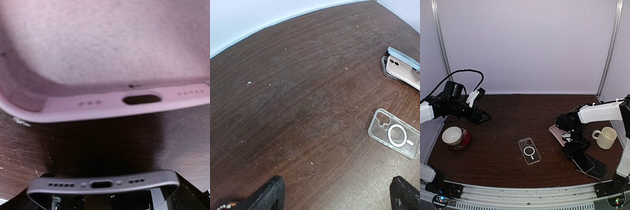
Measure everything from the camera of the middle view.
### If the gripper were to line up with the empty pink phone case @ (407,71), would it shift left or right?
Right

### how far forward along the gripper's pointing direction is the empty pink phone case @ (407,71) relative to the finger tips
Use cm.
36cm

